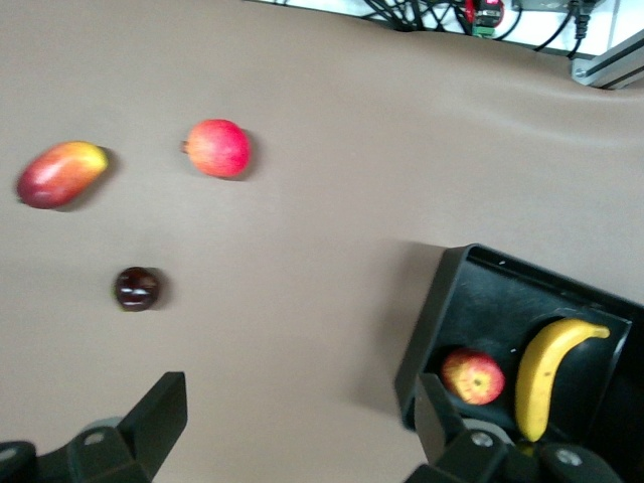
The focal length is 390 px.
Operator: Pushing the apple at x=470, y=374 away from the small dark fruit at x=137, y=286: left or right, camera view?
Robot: right
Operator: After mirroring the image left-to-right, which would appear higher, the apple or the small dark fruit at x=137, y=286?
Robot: the small dark fruit
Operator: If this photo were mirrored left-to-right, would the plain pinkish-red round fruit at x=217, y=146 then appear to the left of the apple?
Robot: no
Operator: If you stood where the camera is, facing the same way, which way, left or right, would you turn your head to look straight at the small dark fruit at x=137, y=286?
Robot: left
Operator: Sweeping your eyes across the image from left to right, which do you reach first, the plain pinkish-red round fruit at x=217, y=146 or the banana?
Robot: the plain pinkish-red round fruit
